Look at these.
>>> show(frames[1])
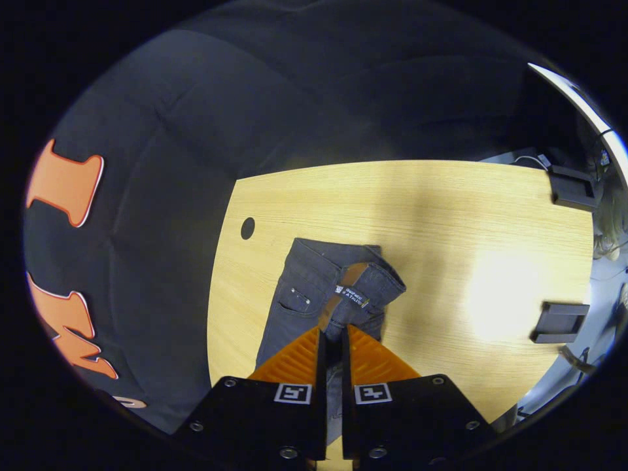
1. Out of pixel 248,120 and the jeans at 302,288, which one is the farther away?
pixel 248,120
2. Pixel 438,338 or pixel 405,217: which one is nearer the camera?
pixel 438,338
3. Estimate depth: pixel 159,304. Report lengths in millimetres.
411
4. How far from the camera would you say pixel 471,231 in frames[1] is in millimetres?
203
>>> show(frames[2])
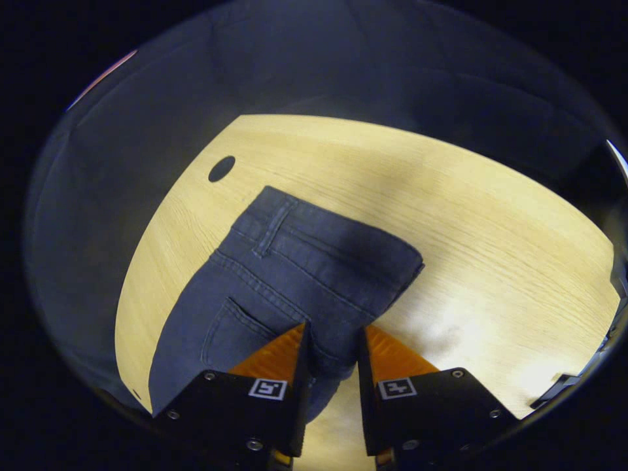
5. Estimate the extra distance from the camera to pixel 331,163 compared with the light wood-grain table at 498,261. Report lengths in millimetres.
103
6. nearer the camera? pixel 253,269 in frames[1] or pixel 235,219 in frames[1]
pixel 253,269 in frames[1]
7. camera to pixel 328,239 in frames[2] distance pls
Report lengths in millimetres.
170
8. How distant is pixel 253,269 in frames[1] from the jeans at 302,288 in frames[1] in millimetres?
149
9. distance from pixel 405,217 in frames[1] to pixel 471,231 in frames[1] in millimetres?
94
